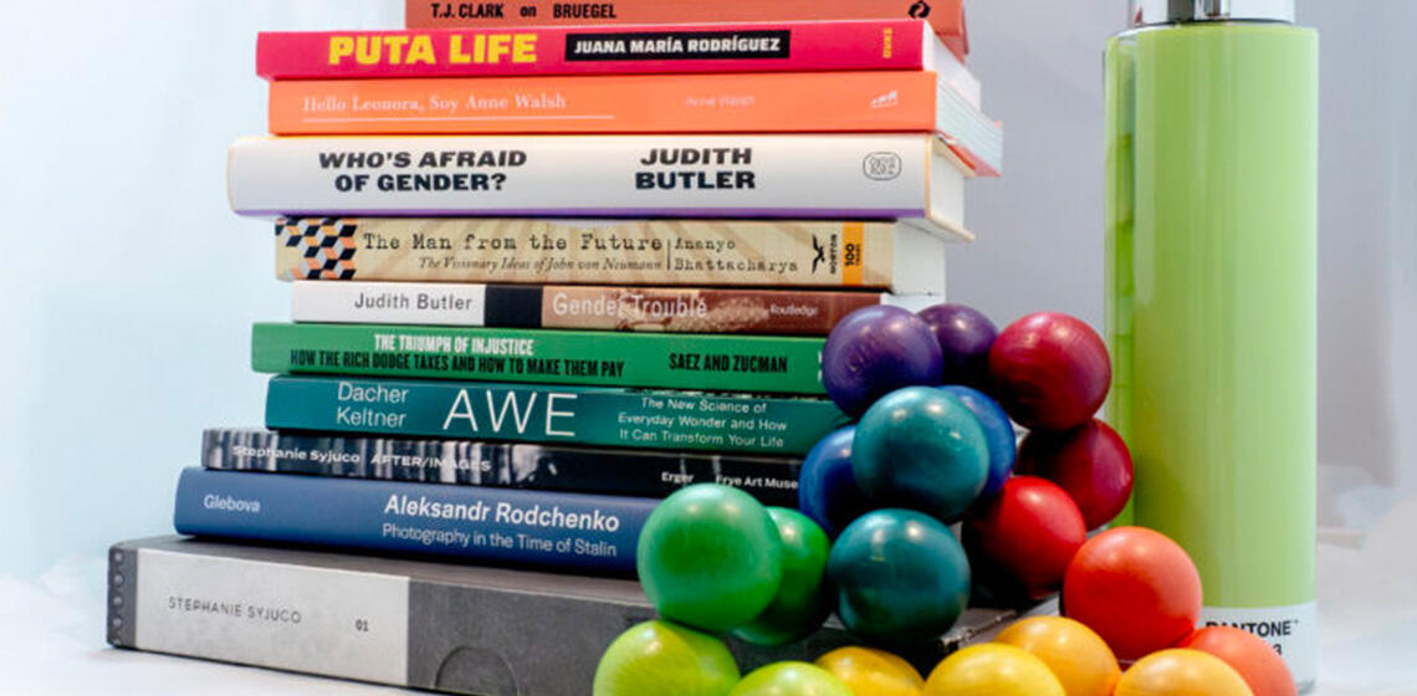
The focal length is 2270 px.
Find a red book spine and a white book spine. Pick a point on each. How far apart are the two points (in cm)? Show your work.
Red book spine: at (591, 49), depth ≈ 79.8 cm
White book spine: at (584, 173), depth ≈ 78.9 cm
Offset across the image ≈ 4.5 cm
Depth offset = 79.8 - 78.9 = 0.9 cm
Straight-line distance = √(offset across the image² + depth offset²) = √(4.5² + 0.9²) = 4.6 cm
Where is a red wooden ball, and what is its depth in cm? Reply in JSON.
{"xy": [1134, 590], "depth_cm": 66.9}
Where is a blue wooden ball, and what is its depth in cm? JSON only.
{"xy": [921, 453], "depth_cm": 65.2}
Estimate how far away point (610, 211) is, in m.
0.79
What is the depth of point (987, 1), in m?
0.96
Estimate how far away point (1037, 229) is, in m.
0.96
